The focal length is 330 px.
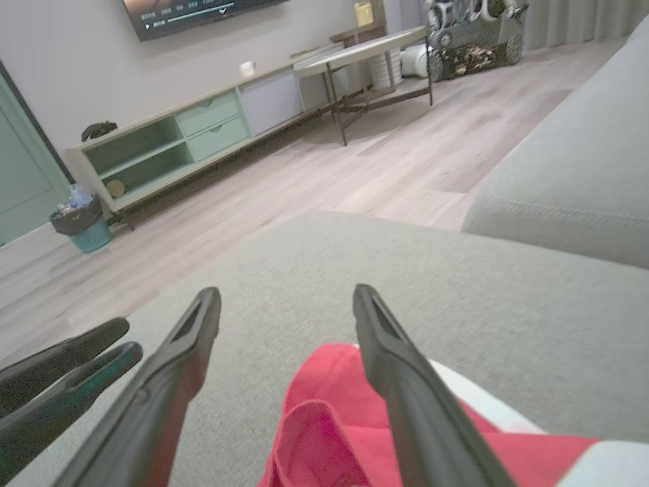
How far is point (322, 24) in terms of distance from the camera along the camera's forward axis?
285.6 cm

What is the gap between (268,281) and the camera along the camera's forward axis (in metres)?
0.368

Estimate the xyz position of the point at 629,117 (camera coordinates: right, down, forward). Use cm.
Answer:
(43.4, -17.9, 52.4)

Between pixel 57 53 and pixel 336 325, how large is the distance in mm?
2303

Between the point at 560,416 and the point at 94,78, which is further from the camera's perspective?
the point at 94,78

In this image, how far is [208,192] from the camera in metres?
2.036

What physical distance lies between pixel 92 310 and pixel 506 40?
3.283 meters

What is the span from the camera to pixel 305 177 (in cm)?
178.9

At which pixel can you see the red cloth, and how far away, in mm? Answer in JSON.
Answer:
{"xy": [322, 419], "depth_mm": 124}

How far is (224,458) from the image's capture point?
0.653ft

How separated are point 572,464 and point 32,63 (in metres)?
2.440

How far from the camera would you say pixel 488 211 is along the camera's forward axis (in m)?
0.497

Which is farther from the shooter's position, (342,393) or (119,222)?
(119,222)

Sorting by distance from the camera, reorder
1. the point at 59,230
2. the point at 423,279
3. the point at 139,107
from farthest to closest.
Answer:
the point at 139,107, the point at 59,230, the point at 423,279

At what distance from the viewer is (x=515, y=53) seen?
9.004ft

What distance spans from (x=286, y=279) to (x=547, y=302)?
229mm

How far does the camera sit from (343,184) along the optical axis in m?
1.560

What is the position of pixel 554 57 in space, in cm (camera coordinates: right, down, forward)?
(161.9, -131.3, 261.0)
